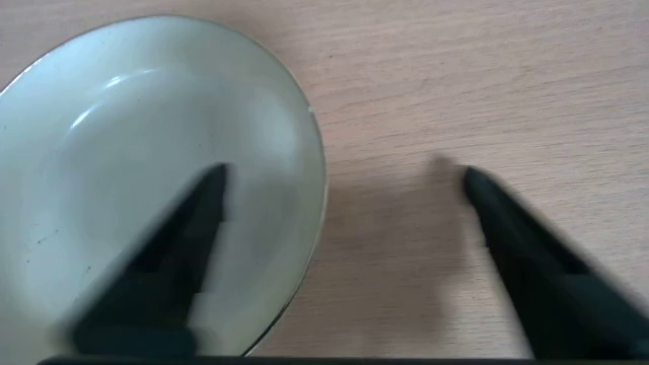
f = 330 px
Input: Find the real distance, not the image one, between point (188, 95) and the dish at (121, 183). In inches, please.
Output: about 2.1 inches
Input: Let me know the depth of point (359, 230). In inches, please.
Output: about 5.5 inches
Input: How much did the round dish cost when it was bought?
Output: The photo can't tell me what it cost.
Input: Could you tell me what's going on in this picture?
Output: A pale, shallow round dish sits on a light wood-grain surface, partly cut off at the left, with two dark, blurry gripper fingers reaching in from the bottom and right.
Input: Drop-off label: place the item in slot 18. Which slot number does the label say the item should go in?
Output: Slot 18.
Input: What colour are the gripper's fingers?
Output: The gripper's fingers are black.
